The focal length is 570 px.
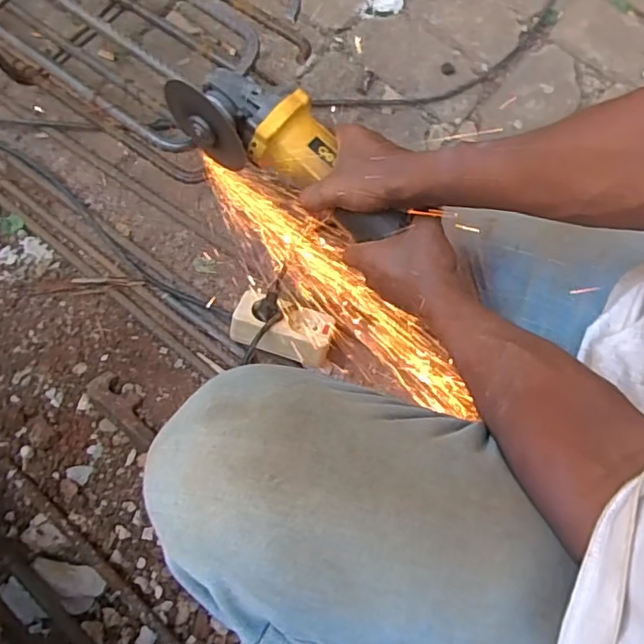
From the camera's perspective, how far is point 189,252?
2.337 feet

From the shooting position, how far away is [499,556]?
0.252 metres

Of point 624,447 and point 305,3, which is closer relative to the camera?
point 624,447

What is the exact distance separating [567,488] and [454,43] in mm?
692

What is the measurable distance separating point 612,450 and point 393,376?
1.221 ft

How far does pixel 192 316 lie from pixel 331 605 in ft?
1.620

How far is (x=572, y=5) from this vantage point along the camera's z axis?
0.799 m

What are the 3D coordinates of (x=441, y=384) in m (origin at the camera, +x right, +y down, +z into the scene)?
(0.135, 0.071, 0.640)

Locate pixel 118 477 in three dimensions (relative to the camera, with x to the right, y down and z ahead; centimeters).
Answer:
(-22.8, 17.5, 63.7)

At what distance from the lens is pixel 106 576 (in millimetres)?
594

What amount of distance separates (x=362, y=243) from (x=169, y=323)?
0.940 feet

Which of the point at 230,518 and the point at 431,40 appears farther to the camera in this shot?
the point at 431,40

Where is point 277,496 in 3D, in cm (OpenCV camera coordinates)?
(-1.7, 6.8, 22.2)

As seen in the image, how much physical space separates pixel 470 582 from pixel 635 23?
85.1cm

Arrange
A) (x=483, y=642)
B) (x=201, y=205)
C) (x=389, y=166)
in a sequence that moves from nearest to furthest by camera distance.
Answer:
1. (x=483, y=642)
2. (x=389, y=166)
3. (x=201, y=205)

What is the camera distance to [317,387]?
0.262m

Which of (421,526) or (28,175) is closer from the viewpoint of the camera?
(421,526)

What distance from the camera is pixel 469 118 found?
2.486ft

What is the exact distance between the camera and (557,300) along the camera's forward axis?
0.474 m

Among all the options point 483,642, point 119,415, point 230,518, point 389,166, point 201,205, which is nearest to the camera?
point 230,518

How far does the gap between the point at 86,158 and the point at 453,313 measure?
1.799ft

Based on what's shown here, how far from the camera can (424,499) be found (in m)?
0.244

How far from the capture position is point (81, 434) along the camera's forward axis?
2.109ft
